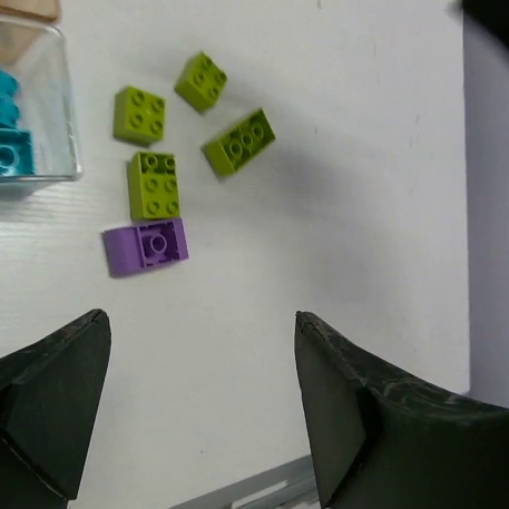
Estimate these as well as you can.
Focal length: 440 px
**Question:** Is a small rightward camera yaw a good way to centre the purple lego seen at [139, 247]?
1: no
2: yes
**Answer:** 1: no

**Question:** From the camera's view, to sweep the lime-green brick seen at [139, 117] away from the gripper, do you sweep to the right?
1: yes
2: no
**Answer:** 2: no

**Question:** If someone wants to set a spoon beside the purple lego seen at [139, 247] on the same side as the gripper, which side, right or left, in the camera's view should they use?
1: left
2: right
**Answer:** 2: right

